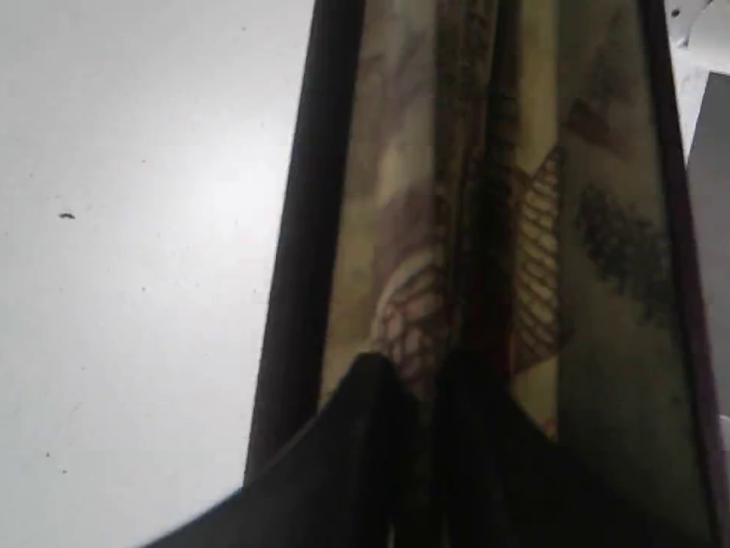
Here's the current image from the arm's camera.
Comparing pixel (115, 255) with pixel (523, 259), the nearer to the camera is pixel (523, 259).
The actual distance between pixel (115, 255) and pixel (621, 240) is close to 7.2 in.
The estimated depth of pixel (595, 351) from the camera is 4.8 in.
